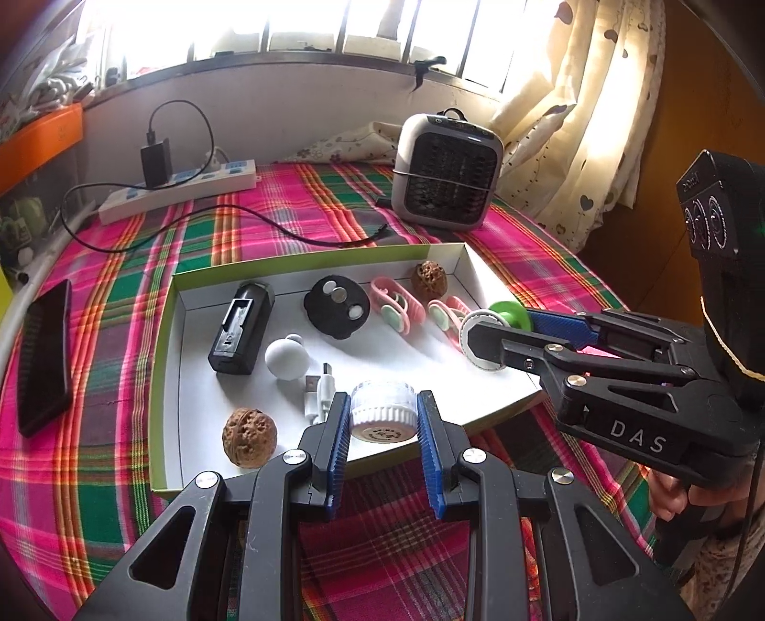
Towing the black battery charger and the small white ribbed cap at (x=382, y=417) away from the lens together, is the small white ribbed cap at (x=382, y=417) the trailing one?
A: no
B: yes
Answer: B
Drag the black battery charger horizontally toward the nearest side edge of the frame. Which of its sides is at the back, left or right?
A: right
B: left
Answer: A
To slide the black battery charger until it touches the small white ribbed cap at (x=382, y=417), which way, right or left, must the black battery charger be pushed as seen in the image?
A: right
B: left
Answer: A
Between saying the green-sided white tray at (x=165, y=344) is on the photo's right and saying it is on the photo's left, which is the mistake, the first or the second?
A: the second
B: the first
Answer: B
